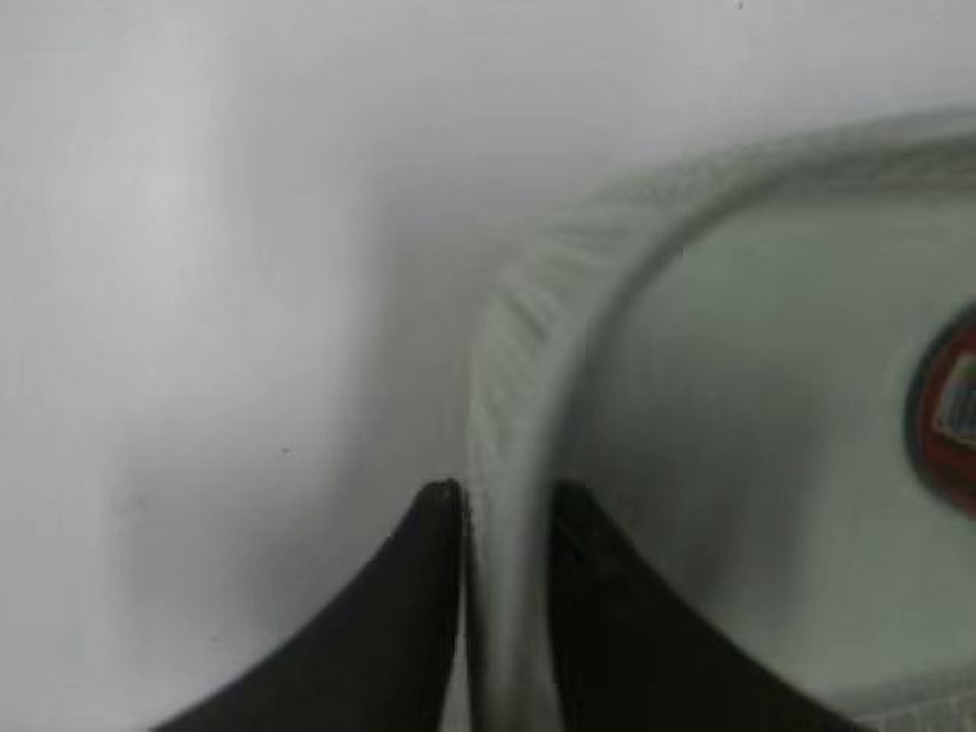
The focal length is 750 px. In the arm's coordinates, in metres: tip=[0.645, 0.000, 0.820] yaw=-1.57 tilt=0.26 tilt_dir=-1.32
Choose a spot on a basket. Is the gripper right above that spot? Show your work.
Basket: pixel (519, 366)
Where the gripper would land: (456, 444)
Gap right in the image ≈ 0.014 m
Gap up in the image ≈ 0.016 m
Image right, in the arm's axes = (cos(yaw), sin(yaw)) = (cos(-1.57), sin(-1.57)) = (0.001, -1.000)
Image up, in the arm's axes = (-sin(yaw), cos(yaw)) = (1.000, 0.001)
Move = gap right * image right + gap up * image up = 0.014 * (0.001, -1.000) + 0.016 * (1.000, 0.001) = (0.016, -0.014) m
New position = tip + move = (0.645, 0.000) + (0.016, -0.014) = (0.661, -0.014) m
Length of the move = sqrt(0.016^2 + (-0.014)^2) = 0.021 m
Lined up (within 0.02 m)? 0.021 >= 0.02, so no
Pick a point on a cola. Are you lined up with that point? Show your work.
Cola: pixel (949, 410)
Where the gripper would land: (456, 444)
Gap right in the image ≈ 0.112 m
Gap up in the image ≈ 0.002 m
Image right, in the arm's axes = (cos(yaw), sin(yaw)) = (cos(-1.57), sin(-1.57)) = (0.001, -1.000)
Image up, in the arm's axes = (-sin(yaw), cos(yaw)) = (1.000, 0.001)
Move = gap right * image right + gap up * image up = 0.112 * (0.001, -1.000) + 0.002 * (1.000, 0.001) = (0.002, -0.112) m
New position = tip + move = (0.645, 0.000) + (0.002, -0.112) = (0.647, -0.112) m
Length of the move = sqrt(0.002^2 + (-0.112)^2) = 0.112 m
Lined up (within 0.02 m)? 0.112 >= 0.02, so no
